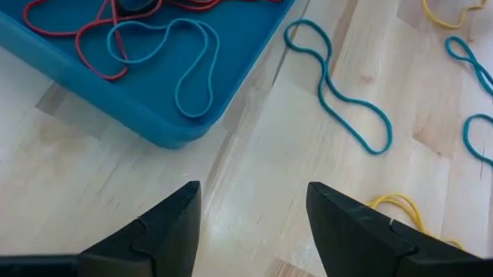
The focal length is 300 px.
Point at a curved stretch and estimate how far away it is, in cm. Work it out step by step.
Position in the image: (302, 22)
Edge pixels: (290, 24), (384, 152)
Span in pixels = sqrt((384 - 290)^2 + (152 - 24)^2) = 159 px
Real span: about 13.6 cm
Depth = focal length * real span / span in pixels = 300 * 13.6 / 159 = 25.7 cm
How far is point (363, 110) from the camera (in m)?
0.256
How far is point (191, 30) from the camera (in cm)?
22.9
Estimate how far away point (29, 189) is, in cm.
17.2
